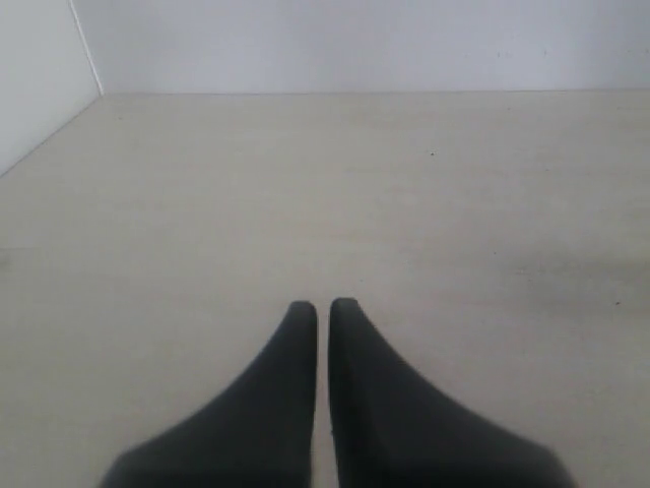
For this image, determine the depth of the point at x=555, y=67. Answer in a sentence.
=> It's roughly 59.5 cm from the lens.
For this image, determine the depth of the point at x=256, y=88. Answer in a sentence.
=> It's roughly 67.8 cm from the lens.
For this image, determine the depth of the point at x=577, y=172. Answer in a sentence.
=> It's roughly 46.5 cm from the lens.
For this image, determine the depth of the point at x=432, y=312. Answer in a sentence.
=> It's roughly 33.7 cm from the lens.
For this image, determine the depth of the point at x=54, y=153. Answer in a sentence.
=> It's roughly 57.3 cm from the lens.
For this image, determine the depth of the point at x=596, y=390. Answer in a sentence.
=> It's roughly 28.3 cm from the lens.
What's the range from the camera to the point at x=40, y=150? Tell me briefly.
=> Estimated at 58.1 cm.
